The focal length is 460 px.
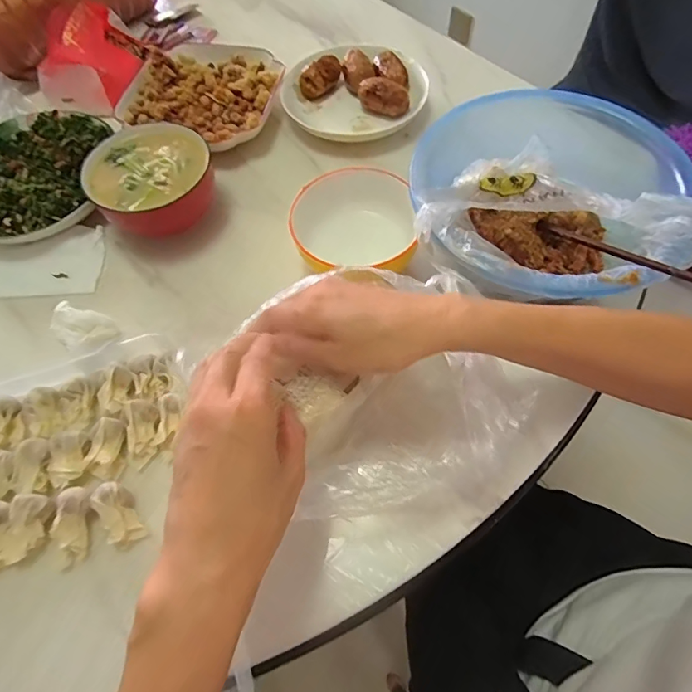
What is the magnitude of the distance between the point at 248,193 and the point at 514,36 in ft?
4.329

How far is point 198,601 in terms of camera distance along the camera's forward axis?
213 millimetres

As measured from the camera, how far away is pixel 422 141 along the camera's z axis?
479 millimetres

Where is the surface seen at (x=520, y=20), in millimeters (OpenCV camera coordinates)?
(510, -952, 1346)

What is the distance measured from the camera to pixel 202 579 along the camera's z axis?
8.48 inches

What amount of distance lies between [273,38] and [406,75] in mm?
252

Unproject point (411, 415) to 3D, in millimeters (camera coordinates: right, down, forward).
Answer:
(55, 58, 389)

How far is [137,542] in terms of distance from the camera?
0.349 metres

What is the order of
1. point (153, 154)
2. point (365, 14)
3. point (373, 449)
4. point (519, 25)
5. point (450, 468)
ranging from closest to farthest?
point (450, 468)
point (373, 449)
point (153, 154)
point (365, 14)
point (519, 25)

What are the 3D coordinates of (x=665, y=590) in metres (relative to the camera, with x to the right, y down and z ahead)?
(0.300, 0.229, 0.433)

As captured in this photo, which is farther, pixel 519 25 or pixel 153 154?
pixel 519 25

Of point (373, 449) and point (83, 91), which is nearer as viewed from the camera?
point (373, 449)

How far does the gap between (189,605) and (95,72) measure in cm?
61.2

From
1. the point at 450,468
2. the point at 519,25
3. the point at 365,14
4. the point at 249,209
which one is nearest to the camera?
the point at 450,468

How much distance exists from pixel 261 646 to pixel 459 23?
5.673ft

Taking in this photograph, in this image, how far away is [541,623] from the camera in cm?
46.3

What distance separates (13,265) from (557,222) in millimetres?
549

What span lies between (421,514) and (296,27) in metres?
0.712

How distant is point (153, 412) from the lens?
1.266 feet

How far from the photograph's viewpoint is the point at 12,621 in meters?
0.349

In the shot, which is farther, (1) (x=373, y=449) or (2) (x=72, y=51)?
(2) (x=72, y=51)

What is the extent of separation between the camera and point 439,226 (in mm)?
390

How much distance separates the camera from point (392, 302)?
0.956 feet
